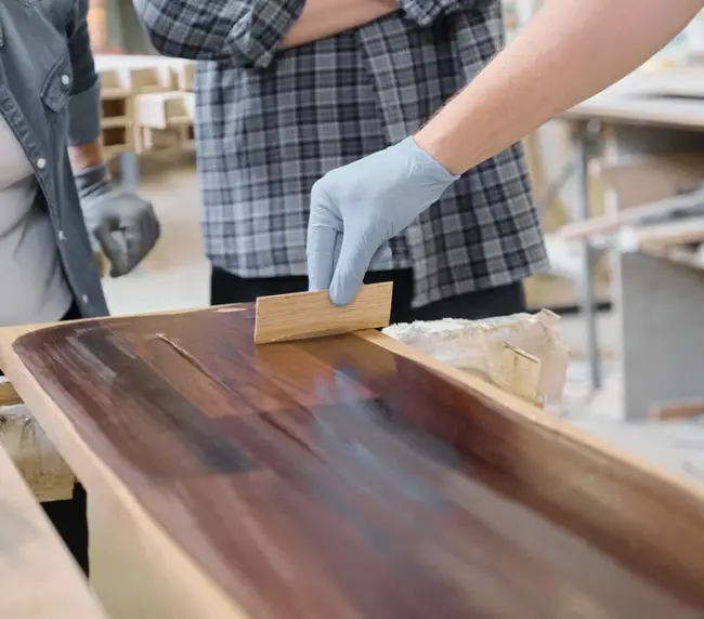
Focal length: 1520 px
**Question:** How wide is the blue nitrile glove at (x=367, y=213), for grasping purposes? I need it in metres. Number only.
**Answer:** 0.09

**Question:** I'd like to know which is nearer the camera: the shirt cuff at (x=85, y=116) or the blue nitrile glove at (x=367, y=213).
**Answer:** blue nitrile glove

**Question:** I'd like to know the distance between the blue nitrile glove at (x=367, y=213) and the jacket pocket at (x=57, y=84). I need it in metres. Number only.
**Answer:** 0.44

